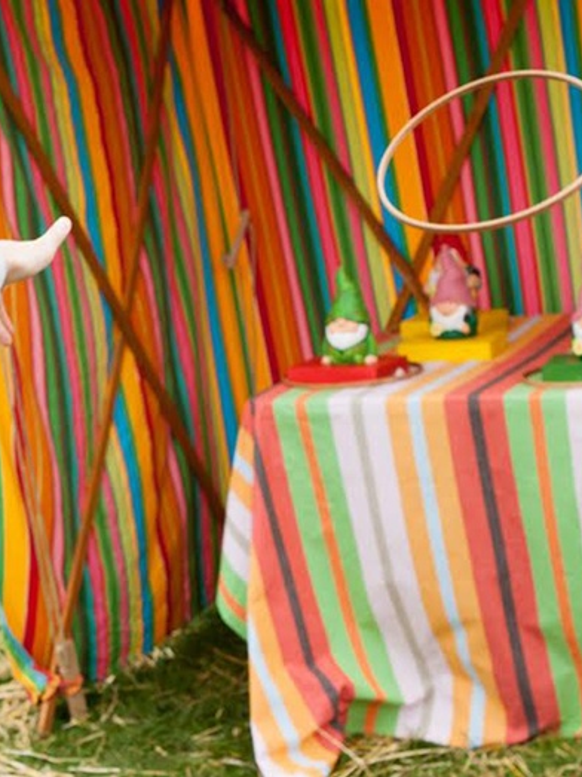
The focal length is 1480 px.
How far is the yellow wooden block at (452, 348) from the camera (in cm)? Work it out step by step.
Endpoints: (396, 351), (508, 344)
Actual span ≈ 23.7 cm
Apparent span = √((508 - 396)² + (351 - 344)²) = 112 px
Distance from the camera = focal length · actual span / apparent span = 1480 · 23.7 / 112 = 313.2 cm
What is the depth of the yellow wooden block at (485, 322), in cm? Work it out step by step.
Endpoints: (399, 331), (509, 320)
Actual span ≈ 24.8 cm
Apparent span = √((509 - 399)² + (331 - 320)²) = 111 px
Distance from the camera = focal length · actual span / apparent span = 1480 · 24.8 / 111 = 330.7 cm
